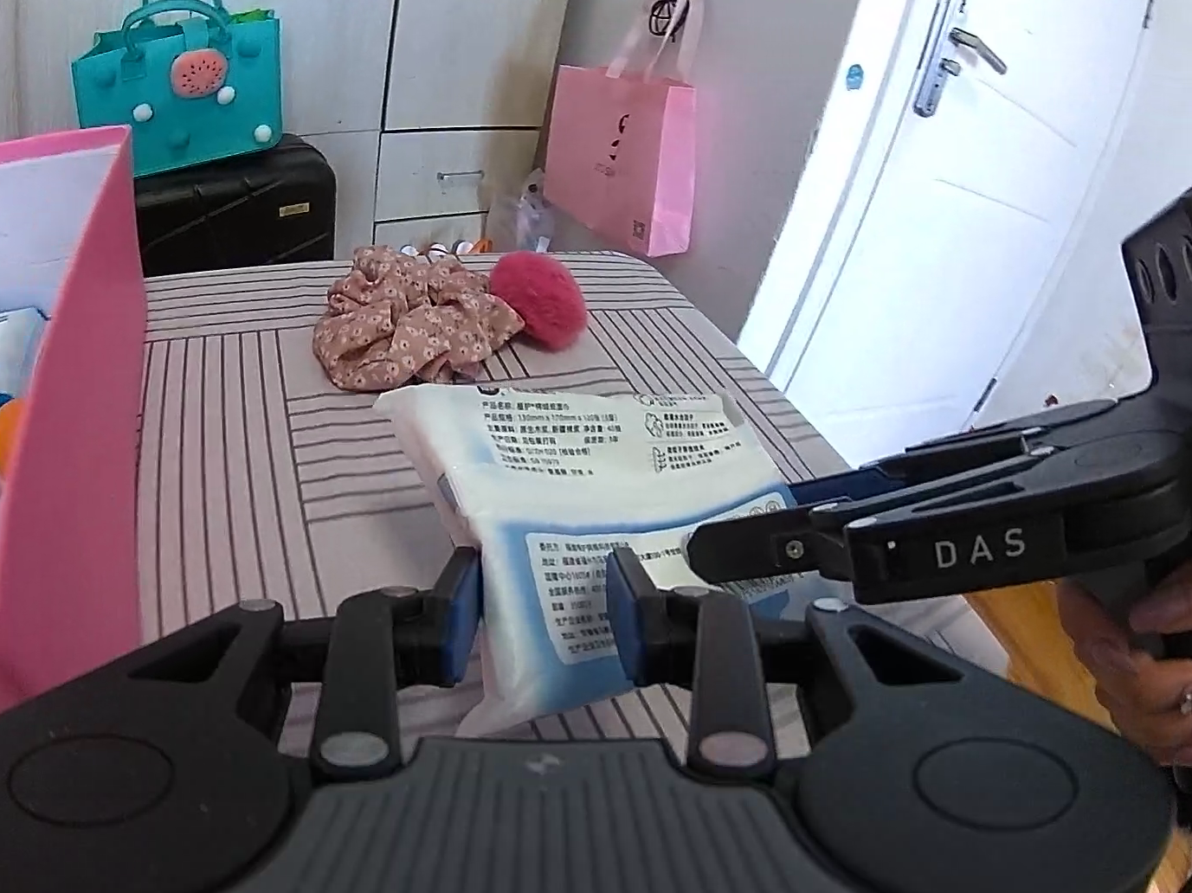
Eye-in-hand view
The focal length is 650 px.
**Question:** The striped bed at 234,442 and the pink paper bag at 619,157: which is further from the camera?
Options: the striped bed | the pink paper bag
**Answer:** the pink paper bag

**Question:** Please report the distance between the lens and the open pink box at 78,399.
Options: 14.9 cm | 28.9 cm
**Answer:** 14.9 cm

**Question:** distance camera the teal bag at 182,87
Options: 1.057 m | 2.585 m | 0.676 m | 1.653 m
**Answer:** 0.676 m

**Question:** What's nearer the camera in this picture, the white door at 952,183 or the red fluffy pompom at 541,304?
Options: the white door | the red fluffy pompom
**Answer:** the red fluffy pompom

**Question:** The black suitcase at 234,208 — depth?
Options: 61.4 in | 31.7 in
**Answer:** 31.7 in

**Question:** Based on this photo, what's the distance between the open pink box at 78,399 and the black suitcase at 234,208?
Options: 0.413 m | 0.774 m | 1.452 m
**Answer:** 0.774 m

